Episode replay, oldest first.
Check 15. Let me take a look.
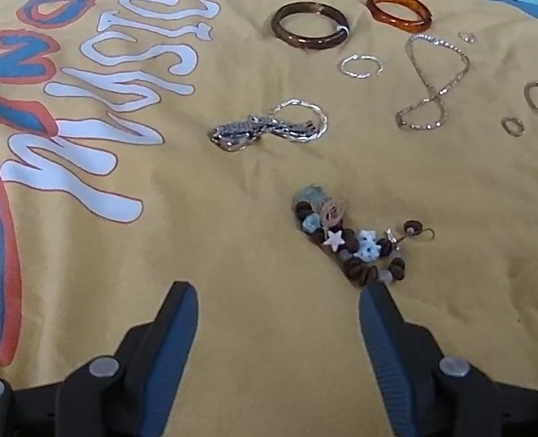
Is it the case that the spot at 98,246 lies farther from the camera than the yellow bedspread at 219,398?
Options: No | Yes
Yes
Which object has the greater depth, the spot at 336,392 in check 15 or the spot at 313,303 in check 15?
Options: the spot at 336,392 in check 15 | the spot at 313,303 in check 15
the spot at 313,303 in check 15
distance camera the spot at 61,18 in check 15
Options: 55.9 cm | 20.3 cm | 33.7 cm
33.7 cm
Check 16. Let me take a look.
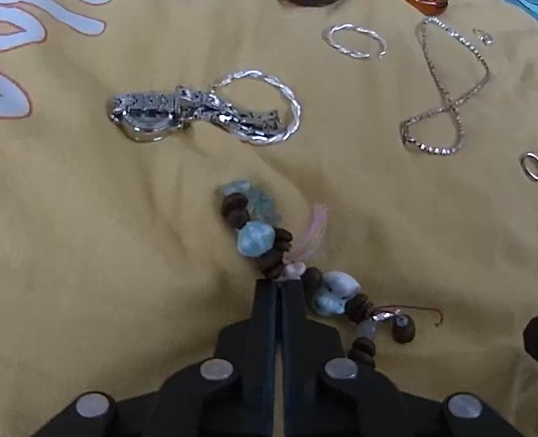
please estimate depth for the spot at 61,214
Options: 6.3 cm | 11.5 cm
11.5 cm
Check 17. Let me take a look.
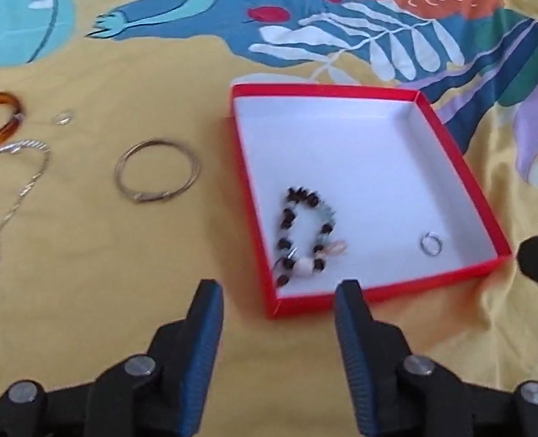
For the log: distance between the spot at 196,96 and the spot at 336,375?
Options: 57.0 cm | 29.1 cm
29.1 cm
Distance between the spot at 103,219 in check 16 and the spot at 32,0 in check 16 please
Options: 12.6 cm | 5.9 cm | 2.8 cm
12.6 cm
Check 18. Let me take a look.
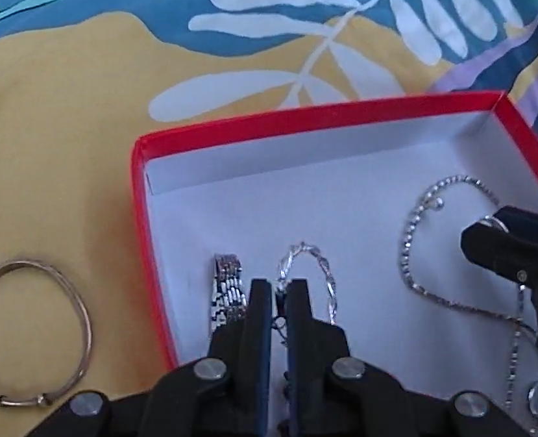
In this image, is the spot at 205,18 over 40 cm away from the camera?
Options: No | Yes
No
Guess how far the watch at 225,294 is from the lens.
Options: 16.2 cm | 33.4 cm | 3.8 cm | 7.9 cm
16.2 cm
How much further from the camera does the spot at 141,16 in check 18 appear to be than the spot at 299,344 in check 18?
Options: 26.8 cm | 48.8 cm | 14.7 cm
14.7 cm
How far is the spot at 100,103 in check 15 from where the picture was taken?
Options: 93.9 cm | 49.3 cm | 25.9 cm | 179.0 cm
25.9 cm
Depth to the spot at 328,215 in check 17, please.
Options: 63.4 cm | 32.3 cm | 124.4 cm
32.3 cm
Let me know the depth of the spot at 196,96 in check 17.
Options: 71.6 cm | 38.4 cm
38.4 cm
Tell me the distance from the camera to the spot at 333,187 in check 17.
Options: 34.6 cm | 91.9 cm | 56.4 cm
34.6 cm
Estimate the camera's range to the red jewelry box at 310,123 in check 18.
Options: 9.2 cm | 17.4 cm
17.4 cm
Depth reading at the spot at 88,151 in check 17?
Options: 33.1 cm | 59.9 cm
33.1 cm
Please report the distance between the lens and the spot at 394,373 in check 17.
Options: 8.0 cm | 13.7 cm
8.0 cm
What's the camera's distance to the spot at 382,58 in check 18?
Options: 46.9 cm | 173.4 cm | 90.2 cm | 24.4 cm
24.4 cm
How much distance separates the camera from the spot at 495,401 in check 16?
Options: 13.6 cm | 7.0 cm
13.6 cm
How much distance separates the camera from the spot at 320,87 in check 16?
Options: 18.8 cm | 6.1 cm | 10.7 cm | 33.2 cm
18.8 cm
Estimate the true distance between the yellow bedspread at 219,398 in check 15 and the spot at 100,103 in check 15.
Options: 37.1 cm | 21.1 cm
21.1 cm
